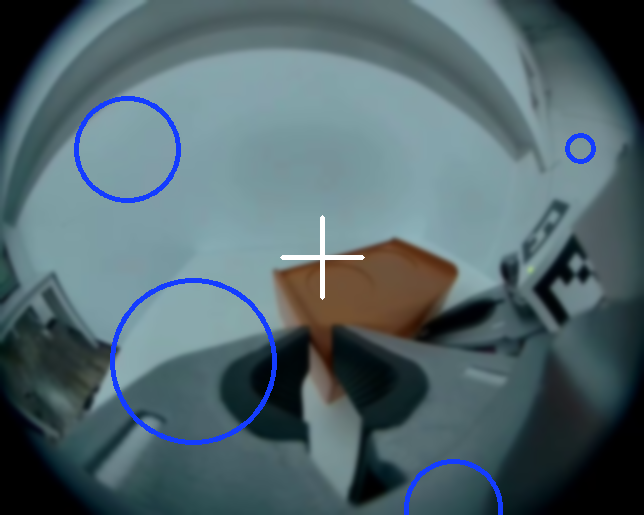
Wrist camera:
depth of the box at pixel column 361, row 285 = 17.1 cm
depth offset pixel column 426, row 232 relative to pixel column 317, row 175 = 16.4 cm
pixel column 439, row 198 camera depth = 46.7 cm
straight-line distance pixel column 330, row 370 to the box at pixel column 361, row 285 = 9.6 cm
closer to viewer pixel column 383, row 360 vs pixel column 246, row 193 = pixel column 383, row 360
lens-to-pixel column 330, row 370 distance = 10.2 cm
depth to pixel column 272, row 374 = 6.7 cm
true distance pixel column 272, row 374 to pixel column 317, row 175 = 40.4 cm
